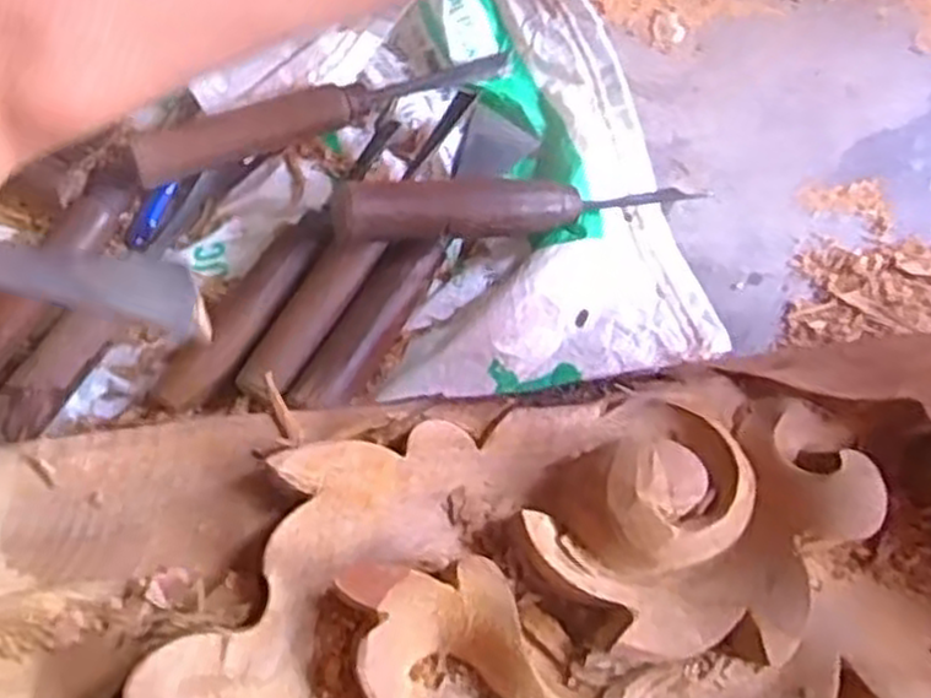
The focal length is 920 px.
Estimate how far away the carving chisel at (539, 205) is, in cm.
48.6
